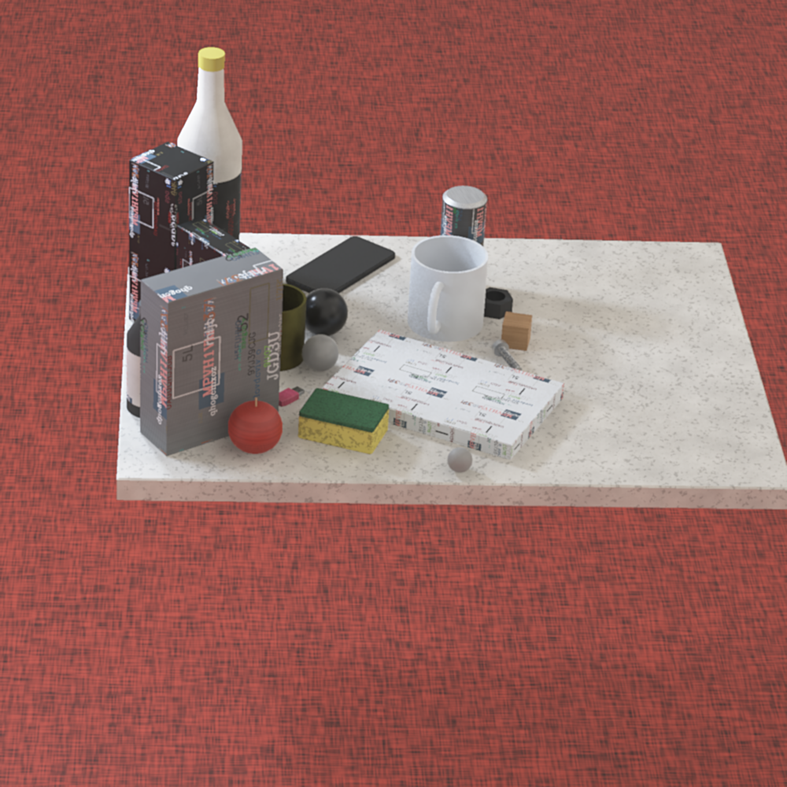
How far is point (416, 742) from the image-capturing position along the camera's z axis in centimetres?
381.2

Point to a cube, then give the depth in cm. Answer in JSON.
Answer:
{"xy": [517, 330], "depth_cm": 344.3}

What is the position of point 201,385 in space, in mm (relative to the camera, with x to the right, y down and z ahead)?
(-210, -9, 3204)

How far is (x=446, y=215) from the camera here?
3.49 m

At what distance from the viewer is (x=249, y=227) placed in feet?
16.30

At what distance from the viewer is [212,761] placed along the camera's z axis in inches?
147.97

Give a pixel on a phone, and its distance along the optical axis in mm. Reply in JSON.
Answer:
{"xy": [341, 266], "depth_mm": 3588}

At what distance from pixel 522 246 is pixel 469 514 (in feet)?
2.29

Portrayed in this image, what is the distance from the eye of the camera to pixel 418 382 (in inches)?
131.61

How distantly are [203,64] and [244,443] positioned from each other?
48.0 cm

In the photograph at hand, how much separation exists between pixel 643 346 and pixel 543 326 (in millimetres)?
123

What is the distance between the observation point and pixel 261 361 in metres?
3.24

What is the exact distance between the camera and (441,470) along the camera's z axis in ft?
10.59

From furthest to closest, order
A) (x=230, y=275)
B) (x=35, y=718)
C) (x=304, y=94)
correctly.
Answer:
(x=304, y=94) → (x=35, y=718) → (x=230, y=275)

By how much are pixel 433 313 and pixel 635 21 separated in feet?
8.13

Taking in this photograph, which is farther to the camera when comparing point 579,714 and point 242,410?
point 579,714

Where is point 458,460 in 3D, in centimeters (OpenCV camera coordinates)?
(7.1, 7.4, 320.9)

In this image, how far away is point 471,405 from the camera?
3307 millimetres

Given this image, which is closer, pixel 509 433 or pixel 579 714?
pixel 509 433
